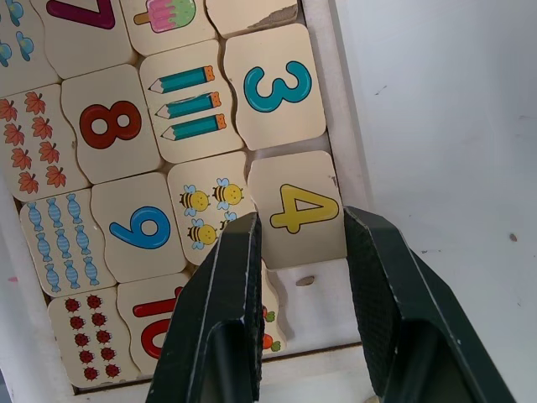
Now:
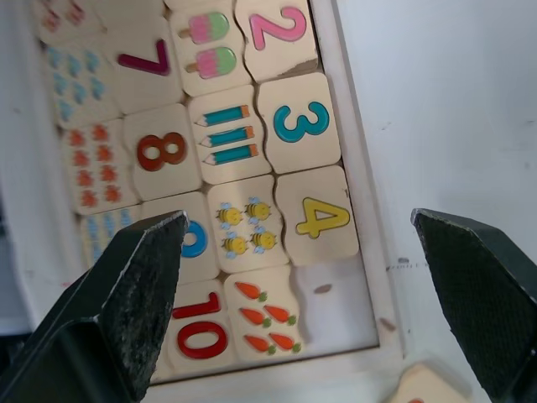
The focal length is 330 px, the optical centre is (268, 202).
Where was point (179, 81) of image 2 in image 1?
[126, 36]
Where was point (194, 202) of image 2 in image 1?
[152, 185]
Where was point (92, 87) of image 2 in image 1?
[19, 45]
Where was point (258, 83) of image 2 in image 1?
[225, 38]
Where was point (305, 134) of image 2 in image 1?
[283, 102]
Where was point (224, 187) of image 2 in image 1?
[187, 167]
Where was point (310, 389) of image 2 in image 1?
[292, 388]
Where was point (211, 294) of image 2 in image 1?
[177, 289]
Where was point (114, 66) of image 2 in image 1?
[44, 17]
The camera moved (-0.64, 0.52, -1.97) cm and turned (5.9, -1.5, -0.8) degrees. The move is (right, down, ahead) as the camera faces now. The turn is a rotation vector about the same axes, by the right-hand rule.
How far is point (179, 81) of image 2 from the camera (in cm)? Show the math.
Same point in image 1: (126, 36)
Lens distortion: small
With the camera's turn undone = (126, 36) rotated by (-5.9, 1.5, 0.8) degrees = (144, 76)
Disparity in x = 144 - 179 = -35 px
Pixels from centre = 144 - 268 = -124 px
Depth = (focal length * move right - pixels from centre * move ahead) / disparity = (330 * (-0.64) - (-124) * (-1.97)) / (-35) = (-211.2 - 244.28) / (-35) = -455.48 / (-35) = 13.0 cm
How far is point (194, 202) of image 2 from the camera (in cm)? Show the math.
Same point in image 1: (152, 185)
Lens distortion: small
With the camera's turn undone = (152, 185) rotated by (-5.9, 1.5, 0.8) degrees = (162, 217)
Disparity in x = 162 - 194 = -32 px
Pixels from centre = 162 - 268 = -106 px
Depth = (focal length * move right - pixels from centre * move ahead) / disparity = (330 * (-0.64) - (-106) * (-1.97)) / (-32) = (-211.2 - 208.82) / (-32) = -420.02 / (-32) = 13.1 cm
